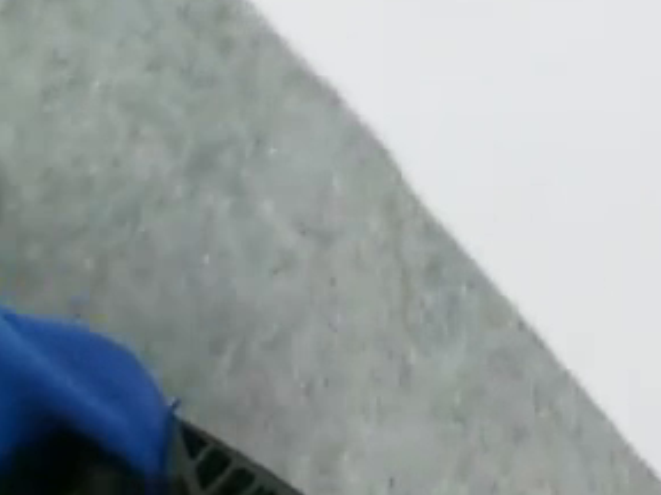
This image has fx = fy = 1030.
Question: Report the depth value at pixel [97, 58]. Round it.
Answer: I'd say 0.24 metres.

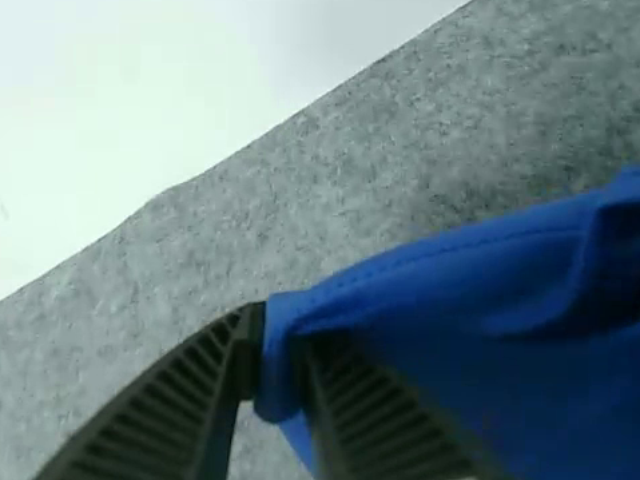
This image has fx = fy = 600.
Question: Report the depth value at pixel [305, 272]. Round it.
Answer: I'd say 0.27 metres.

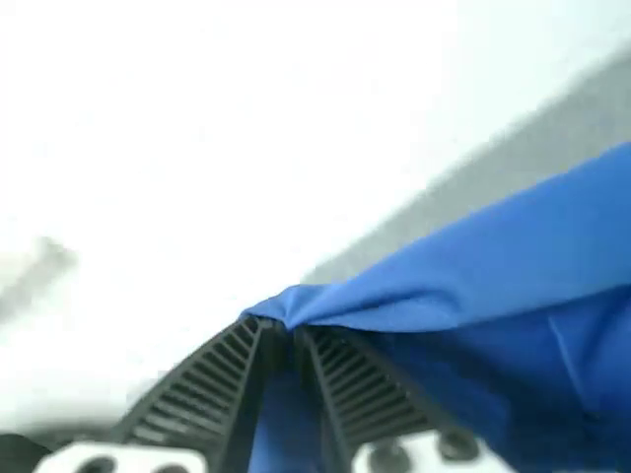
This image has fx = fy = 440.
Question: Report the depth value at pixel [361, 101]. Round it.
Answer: I'd say 0.54 metres.

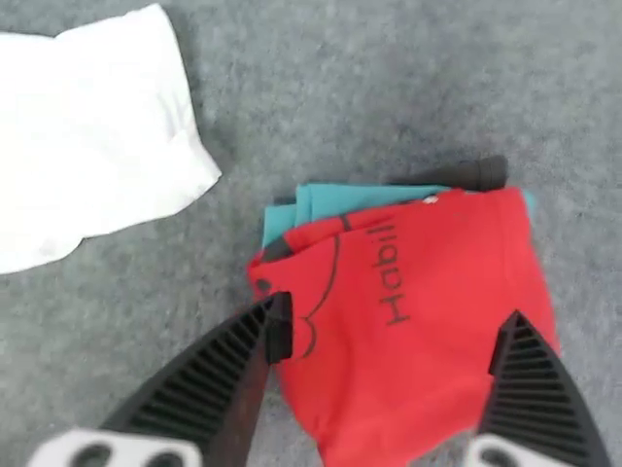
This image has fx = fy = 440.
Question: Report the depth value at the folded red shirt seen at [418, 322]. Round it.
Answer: I'd say 0.26 metres.

